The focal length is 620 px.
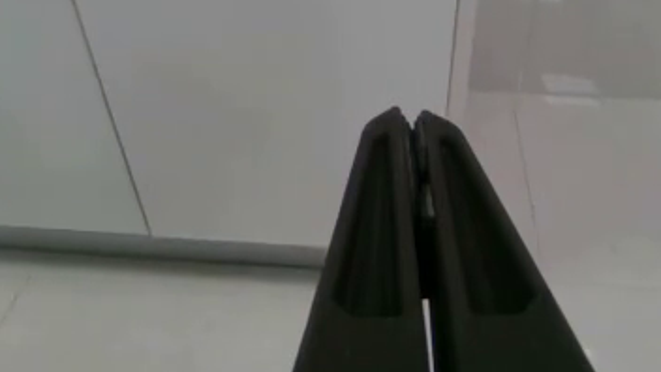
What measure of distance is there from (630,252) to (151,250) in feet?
2.470

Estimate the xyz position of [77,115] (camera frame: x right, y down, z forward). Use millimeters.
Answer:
(-311, -88, 767)

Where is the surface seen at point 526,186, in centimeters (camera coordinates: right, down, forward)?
(34.4, 0.2, 104.9)

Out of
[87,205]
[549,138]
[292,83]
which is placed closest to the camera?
[292,83]

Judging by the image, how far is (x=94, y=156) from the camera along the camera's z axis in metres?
0.809

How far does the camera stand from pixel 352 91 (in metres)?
0.672

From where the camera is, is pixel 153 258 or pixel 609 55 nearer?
pixel 153 258

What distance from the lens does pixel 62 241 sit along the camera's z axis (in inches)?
39.26

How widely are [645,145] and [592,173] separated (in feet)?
0.465

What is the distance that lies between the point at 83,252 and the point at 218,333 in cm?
28.2

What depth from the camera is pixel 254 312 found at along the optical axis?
899mm

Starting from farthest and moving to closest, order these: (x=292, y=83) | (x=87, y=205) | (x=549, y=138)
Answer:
(x=549, y=138) > (x=87, y=205) > (x=292, y=83)

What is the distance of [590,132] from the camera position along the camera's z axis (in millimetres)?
1141

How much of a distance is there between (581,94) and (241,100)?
2.832ft

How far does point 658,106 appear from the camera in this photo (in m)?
1.191

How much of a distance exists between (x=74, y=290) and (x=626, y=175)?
3.066 ft

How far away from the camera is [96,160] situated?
32.03 inches

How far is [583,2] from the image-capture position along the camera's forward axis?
1.200 metres

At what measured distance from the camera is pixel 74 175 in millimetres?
834

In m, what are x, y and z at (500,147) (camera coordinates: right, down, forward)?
(0.319, -0.072, 1.124)

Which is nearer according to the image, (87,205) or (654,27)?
(87,205)

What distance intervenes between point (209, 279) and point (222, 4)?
469 mm

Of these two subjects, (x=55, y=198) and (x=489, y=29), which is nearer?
(x=55, y=198)
